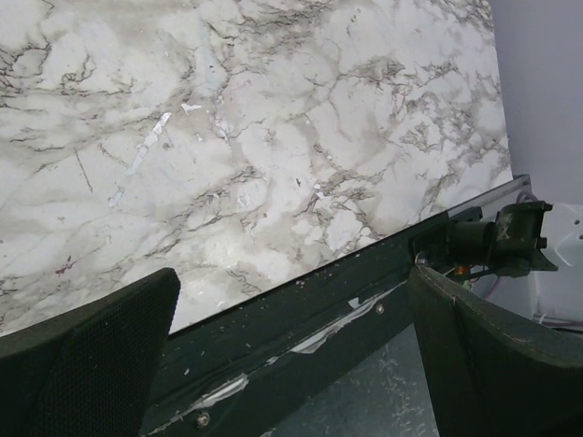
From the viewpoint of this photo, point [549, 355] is 6.7 cm away.
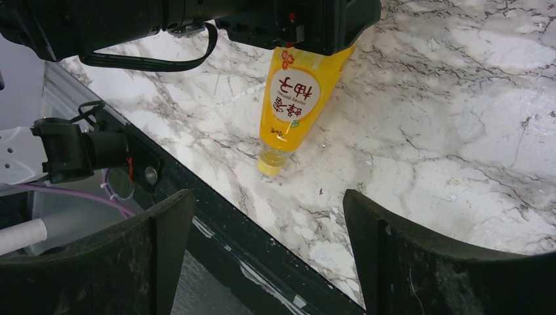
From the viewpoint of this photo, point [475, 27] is 23.6 cm away.
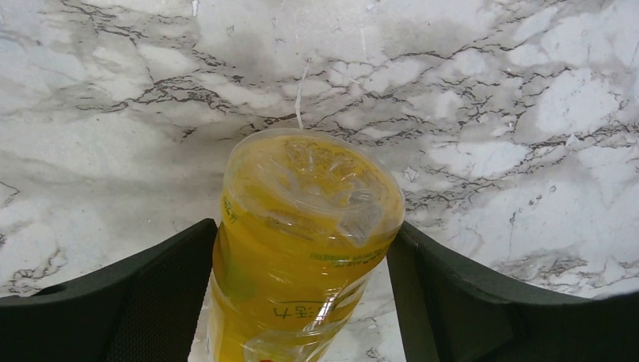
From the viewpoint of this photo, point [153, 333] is 9.0 cm away.
